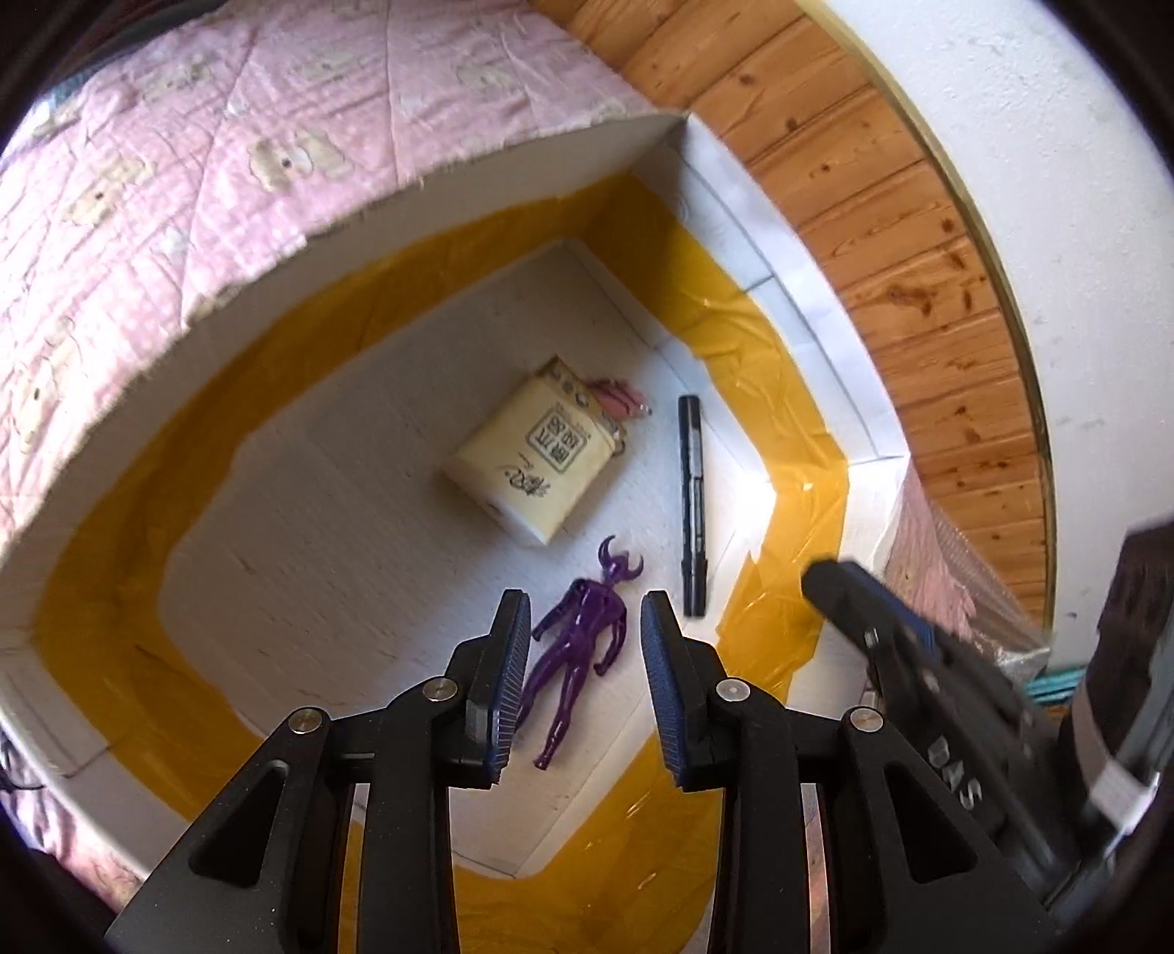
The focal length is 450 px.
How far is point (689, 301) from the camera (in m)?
0.234
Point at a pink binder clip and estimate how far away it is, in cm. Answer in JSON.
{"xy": [619, 396], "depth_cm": 24.9}
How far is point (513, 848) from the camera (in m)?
0.176
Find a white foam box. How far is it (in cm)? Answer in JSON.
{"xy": [733, 191], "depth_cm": 17.2}
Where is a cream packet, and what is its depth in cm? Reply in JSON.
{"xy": [531, 458], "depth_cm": 19.1}
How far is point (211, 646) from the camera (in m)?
0.129
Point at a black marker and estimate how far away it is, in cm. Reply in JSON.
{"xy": [690, 500], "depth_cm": 26.0}
